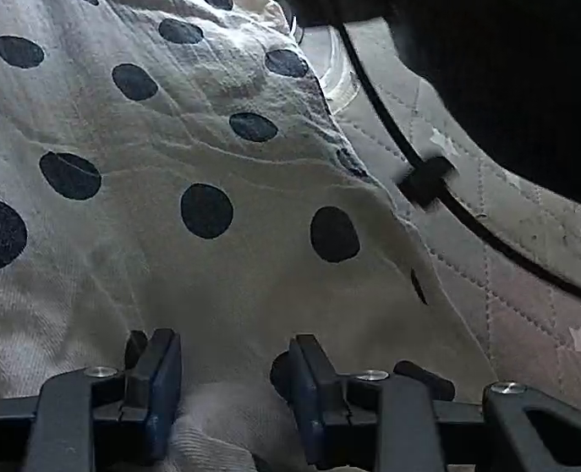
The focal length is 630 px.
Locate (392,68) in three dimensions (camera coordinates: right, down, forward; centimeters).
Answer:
(6.6, -10.6, 39.0)

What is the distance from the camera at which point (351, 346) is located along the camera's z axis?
18.8 centimetres

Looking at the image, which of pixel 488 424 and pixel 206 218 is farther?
pixel 206 218

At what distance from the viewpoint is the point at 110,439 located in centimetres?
10.0

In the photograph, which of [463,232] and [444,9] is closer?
[444,9]

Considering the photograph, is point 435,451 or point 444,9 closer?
point 435,451

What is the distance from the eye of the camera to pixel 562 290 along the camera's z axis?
331 mm

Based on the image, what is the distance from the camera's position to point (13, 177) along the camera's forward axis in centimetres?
15.5

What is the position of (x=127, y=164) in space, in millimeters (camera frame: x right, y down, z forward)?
(-50, -22, 190)

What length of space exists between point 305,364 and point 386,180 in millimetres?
179

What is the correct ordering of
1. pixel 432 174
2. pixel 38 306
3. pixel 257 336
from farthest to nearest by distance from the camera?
pixel 432 174, pixel 257 336, pixel 38 306

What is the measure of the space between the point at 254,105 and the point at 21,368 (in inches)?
5.78

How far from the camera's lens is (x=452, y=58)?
24.6 centimetres

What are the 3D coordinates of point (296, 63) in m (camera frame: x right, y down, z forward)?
(0.003, -0.079, 0.282)

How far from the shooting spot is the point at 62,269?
0.15 metres

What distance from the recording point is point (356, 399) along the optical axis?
0.11m

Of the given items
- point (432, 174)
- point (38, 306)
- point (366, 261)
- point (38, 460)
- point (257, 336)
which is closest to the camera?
point (38, 460)

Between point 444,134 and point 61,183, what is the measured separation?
257 millimetres

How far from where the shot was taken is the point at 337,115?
0.31 metres

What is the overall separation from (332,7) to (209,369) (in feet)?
0.54

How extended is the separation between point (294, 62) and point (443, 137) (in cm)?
12.3

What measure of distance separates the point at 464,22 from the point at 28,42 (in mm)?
166

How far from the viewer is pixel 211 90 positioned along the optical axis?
23.5cm
